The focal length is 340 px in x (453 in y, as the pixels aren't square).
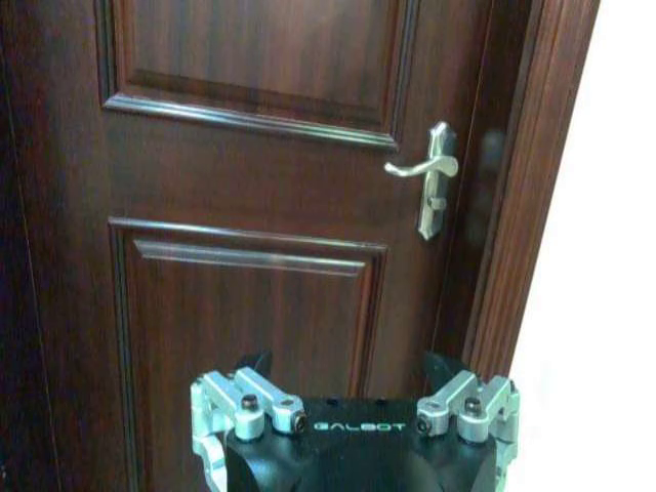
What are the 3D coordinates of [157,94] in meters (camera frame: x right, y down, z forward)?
(-0.252, -0.167, 0.477)

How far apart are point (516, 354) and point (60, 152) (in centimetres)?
73.8

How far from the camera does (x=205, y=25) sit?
0.466 m

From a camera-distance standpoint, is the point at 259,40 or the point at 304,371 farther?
the point at 304,371

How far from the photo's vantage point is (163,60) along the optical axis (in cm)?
46.9

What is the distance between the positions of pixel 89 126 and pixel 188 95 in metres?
0.142

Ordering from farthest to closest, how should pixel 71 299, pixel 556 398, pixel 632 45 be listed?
pixel 556 398, pixel 71 299, pixel 632 45

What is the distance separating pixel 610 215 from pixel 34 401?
93.6cm

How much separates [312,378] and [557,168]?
18.39 inches

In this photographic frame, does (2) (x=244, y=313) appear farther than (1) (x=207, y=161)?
Yes

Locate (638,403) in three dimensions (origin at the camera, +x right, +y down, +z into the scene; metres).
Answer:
(0.564, 0.214, 0.611)

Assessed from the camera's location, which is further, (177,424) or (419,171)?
(177,424)

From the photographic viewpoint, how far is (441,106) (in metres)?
0.535

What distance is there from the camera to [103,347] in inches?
21.74

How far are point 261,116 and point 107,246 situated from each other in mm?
285

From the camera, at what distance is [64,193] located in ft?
1.600

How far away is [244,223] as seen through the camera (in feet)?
1.758

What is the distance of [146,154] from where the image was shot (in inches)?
19.37

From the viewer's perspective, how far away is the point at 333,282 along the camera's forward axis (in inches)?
22.84

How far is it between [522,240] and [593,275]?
17.1 cm

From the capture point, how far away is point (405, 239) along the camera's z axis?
57.8 cm

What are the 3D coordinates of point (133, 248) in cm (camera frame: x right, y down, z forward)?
(-31.3, -0.1, 52.1)

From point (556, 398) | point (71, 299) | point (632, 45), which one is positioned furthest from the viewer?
point (556, 398)
